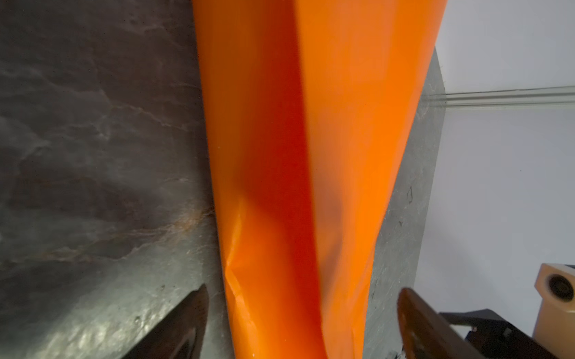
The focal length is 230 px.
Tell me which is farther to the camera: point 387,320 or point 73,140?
point 387,320

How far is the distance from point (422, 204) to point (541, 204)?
0.927ft

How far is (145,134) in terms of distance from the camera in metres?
0.104

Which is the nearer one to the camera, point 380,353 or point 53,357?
point 53,357

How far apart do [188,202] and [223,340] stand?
0.305 ft

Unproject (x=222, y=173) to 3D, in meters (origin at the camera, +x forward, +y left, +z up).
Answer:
(0.117, 0.032, 0.003)

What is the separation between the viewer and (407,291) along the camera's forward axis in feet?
0.286

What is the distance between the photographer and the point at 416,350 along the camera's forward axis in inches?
3.11

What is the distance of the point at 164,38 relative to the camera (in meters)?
0.103

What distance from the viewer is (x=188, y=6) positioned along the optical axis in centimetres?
10.9

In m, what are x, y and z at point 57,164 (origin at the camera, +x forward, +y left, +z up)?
(0.086, 0.082, 0.005)

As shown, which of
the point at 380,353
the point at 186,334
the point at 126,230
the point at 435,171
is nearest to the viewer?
the point at 186,334

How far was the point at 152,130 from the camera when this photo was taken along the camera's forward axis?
106mm

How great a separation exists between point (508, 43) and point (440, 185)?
14.00 inches

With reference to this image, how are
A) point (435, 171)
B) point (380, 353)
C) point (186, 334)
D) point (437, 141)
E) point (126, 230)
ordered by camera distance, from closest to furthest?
point (186, 334) → point (126, 230) → point (380, 353) → point (437, 141) → point (435, 171)

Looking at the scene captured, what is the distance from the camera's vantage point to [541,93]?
1.775 ft

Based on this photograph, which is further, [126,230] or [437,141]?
[437,141]

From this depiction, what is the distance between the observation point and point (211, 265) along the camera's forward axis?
13.9 cm

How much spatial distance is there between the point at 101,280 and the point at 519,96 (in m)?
0.861

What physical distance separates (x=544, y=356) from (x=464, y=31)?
0.497m

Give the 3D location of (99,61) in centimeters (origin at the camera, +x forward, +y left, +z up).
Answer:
(8.9, 7.1, 4.2)

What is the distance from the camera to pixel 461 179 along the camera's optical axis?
639 mm
